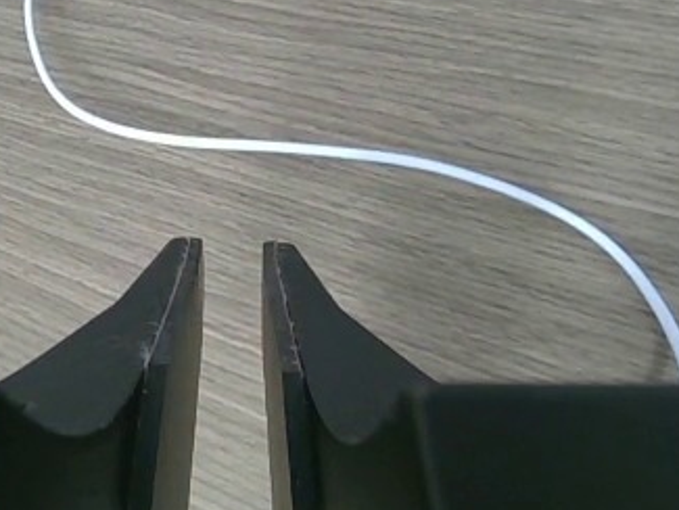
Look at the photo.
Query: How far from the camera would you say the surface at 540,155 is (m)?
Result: roughly 0.220 m
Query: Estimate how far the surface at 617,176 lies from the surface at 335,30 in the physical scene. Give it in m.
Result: roughly 0.090 m
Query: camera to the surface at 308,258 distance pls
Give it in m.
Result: roughly 0.238 m
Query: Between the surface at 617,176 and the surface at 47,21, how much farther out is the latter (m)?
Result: roughly 0.068 m
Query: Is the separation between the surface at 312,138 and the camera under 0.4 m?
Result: yep
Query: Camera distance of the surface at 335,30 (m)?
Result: roughly 0.243 m
